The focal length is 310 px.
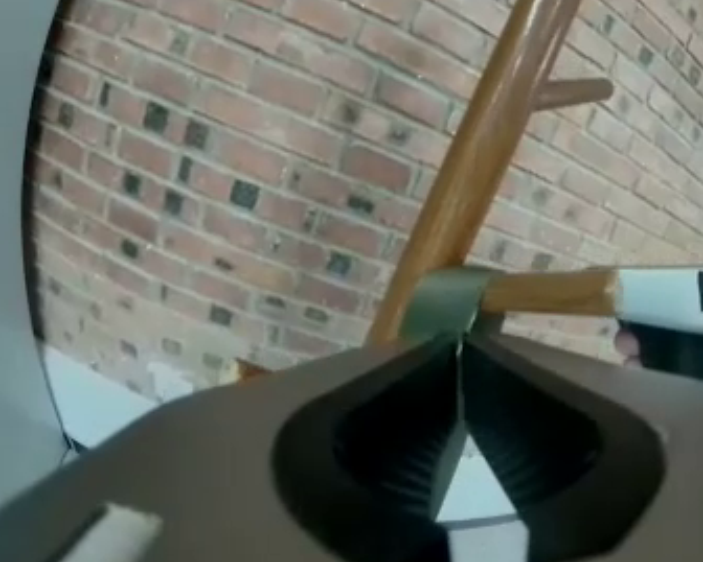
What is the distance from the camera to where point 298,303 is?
0.587 m

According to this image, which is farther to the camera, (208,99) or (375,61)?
(208,99)

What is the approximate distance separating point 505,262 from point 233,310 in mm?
496

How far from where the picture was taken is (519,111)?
0.114 m

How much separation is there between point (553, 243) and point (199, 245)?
24.62 inches

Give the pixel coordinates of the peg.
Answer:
(547, 291)

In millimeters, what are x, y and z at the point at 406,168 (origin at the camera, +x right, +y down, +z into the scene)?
(79, -170, 455)

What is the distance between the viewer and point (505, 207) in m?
0.479

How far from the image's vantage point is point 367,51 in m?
0.372

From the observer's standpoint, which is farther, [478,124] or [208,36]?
[208,36]

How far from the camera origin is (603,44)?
311 mm

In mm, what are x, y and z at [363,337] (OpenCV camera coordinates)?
(20, 105, 619)

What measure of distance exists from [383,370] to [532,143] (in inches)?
19.61

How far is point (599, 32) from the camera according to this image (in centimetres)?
30.1

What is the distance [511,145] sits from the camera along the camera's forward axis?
0.404 feet

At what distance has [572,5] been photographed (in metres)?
0.085

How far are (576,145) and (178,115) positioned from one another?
0.658 m

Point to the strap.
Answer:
[444, 303]
